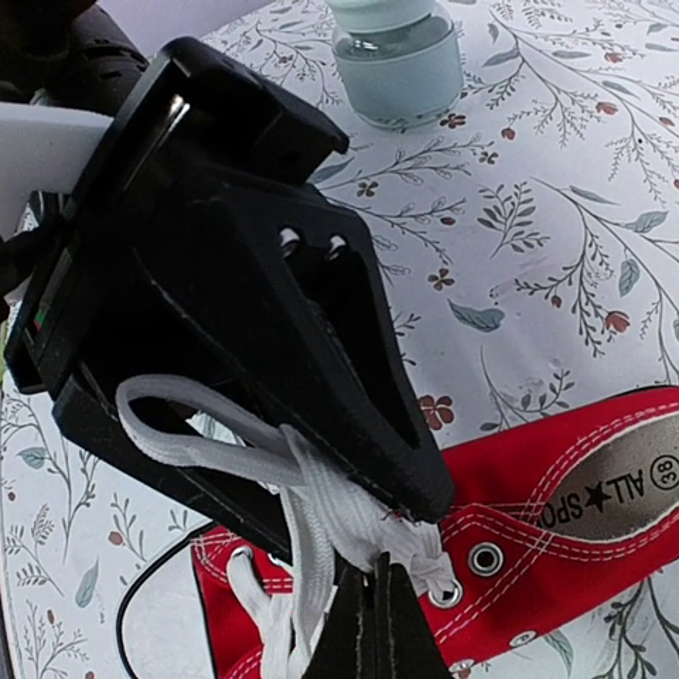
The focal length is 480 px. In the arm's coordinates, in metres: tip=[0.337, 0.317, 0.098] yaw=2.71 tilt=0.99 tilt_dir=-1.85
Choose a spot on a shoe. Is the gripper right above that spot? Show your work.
Shoe: pixel (580, 501)
Spot straight below the gripper: (430, 585)
Gap right in the image ≈ 0.058 m
Gap up in the image ≈ 0.025 m
Image right, in the arm's axes = (cos(yaw), sin(yaw)) = (cos(2.71), sin(2.71)) = (-0.908, 0.418)
Image up, in the arm's axes = (-sin(yaw), cos(yaw)) = (-0.418, -0.908)
Move = gap right × image right + gap up × image up = 0.058 × (-0.908, 0.418) + 0.025 × (-0.418, -0.908) = (-0.063, 0.002) m
Goal = tip + move = (0.337, 0.317) + (-0.063, 0.002) = (0.274, 0.319) m
Length of the move = √((-0.063)² + 0.002²) = 0.063 m
Lined up (within 0.02 m)? 0.063 ≥ 0.02, so no
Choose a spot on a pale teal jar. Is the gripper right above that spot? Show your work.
Pale teal jar: pixel (393, 45)
Spot straight below the gripper: (430, 585)
Gap right in the image ≈ 0.012 m (as if seen from straight overhead; perspective puts the point's pixel left of the landing spot)
Gap up in the image ≈ 0.271 m
Image right, in the arm's axes = (cos(yaw), sin(yaw)) = (cos(2.71), sin(2.71)) = (-0.908, 0.418)
Image up, in the arm's axes = (-sin(yaw), cos(yaw)) = (-0.418, -0.908)
Move = gap right × image right + gap up × image up = 0.012 × (-0.908, 0.418) + 0.271 × (-0.418, -0.908) = (-0.124, -0.241) m
Goal = tip + move = (0.337, 0.317) + (-0.124, -0.241) = (0.213, 0.076) m
Length of the move = √((-0.124)² + (-0.241)²) = 0.271 m
Lined up (within 0.02 m)? 0.271 ≥ 0.02, so no
